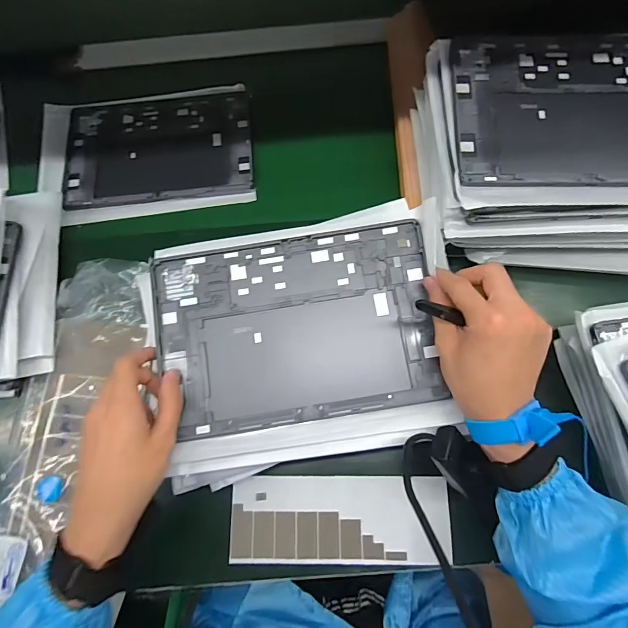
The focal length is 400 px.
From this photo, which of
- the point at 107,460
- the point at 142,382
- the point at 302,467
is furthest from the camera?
the point at 302,467

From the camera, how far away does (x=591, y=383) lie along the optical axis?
15.49 inches

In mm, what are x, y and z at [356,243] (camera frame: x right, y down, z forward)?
(40, -67, 381)

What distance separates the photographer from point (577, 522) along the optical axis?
0.996 feet

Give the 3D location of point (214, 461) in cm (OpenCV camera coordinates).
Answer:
(-8.8, 13.1, 35.7)

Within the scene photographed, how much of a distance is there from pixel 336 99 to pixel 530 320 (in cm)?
43.3

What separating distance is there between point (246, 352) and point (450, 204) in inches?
9.70

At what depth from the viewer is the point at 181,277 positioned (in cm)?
37.8

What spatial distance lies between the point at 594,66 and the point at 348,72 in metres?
0.309

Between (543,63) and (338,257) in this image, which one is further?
(543,63)

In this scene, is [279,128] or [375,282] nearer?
[375,282]

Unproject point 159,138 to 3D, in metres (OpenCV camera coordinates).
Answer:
(-0.218, -0.247, 0.566)

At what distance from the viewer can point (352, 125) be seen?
555mm

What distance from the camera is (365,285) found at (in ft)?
1.229

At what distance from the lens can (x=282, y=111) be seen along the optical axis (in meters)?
0.567

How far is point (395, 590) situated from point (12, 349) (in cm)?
52.5

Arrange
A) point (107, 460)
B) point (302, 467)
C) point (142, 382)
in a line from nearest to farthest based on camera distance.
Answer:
point (107, 460), point (142, 382), point (302, 467)

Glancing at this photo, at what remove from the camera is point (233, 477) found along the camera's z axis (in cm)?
38.6

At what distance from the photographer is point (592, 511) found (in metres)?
0.302

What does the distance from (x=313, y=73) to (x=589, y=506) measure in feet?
2.029

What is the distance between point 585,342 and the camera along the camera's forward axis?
15.55 inches

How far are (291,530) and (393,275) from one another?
0.898ft

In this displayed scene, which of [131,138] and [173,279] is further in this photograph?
[131,138]
